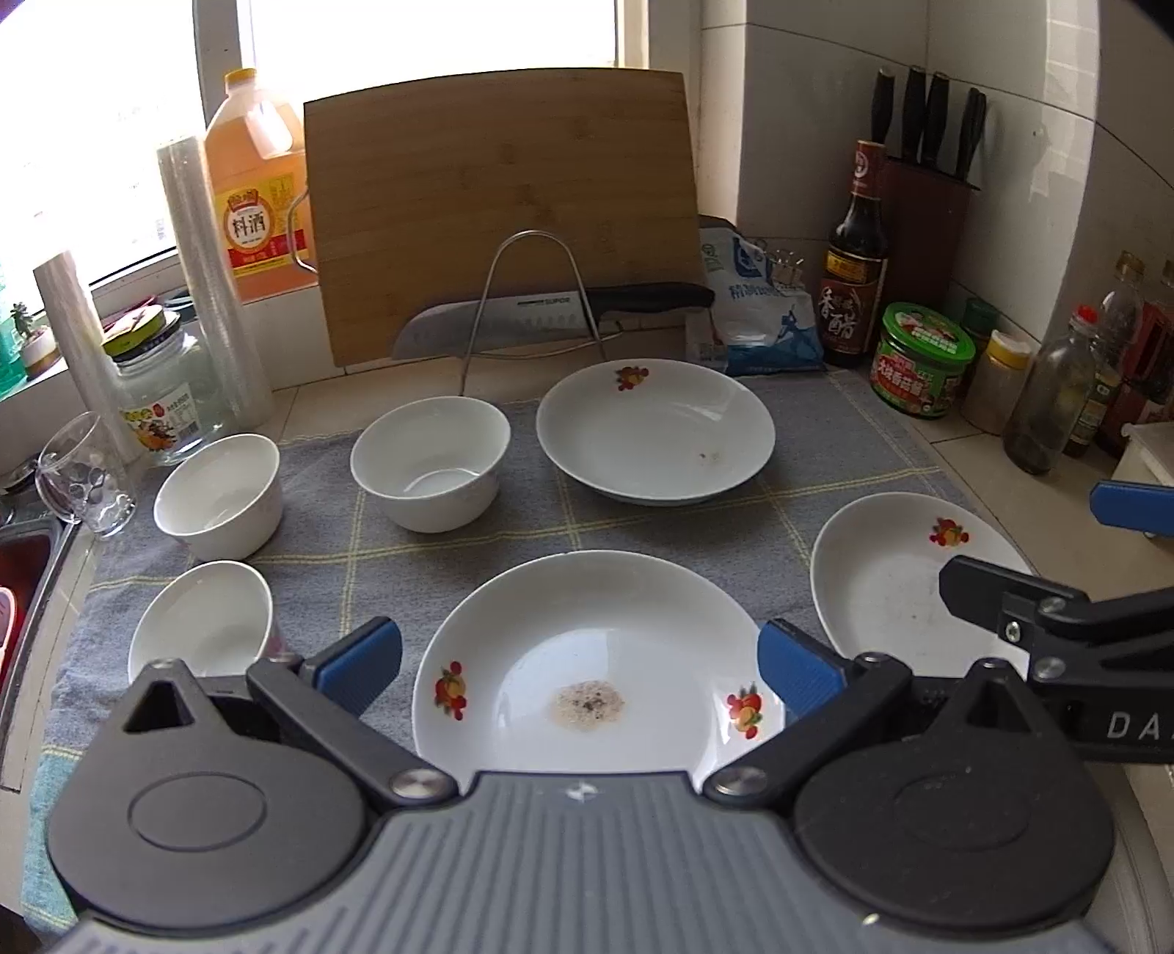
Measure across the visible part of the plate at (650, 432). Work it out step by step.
Physical span ~ 18.0 cm
Opposite edges: (537, 432), (774, 432)
Apparent span = 774 - 537 = 237 px
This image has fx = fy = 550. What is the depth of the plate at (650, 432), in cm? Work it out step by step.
Distance from the camera = focal length * physical span / apparent span = 550 * 18.0 / 237 = 41.8 cm
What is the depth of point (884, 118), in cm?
39.1
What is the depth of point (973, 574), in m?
0.119
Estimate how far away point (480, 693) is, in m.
0.273
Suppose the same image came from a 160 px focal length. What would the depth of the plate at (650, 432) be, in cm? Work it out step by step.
Distance from the camera = focal length * physical span / apparent span = 160 * 18.0 / 237 = 12.2 cm
